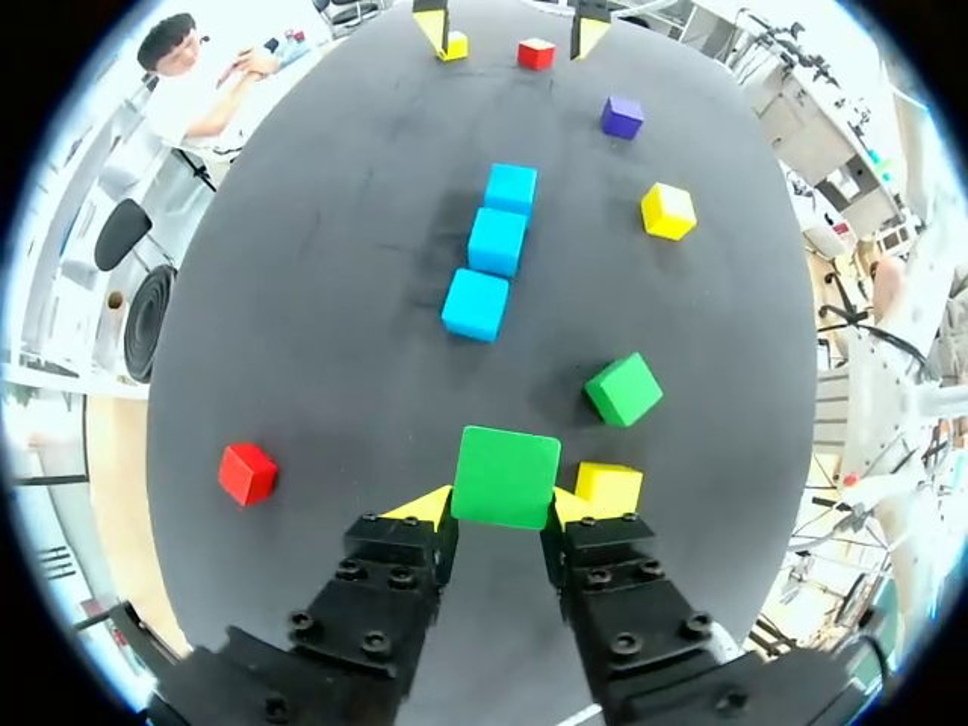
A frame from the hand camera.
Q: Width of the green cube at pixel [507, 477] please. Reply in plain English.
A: My estimate is 3.2 cm.
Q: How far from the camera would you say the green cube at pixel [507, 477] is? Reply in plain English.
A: About 10.0 cm.
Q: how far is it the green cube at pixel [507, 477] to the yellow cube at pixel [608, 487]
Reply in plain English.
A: Roughly 8.8 cm in a straight line.
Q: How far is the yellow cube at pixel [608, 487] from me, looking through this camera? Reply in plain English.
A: 15.9 cm.
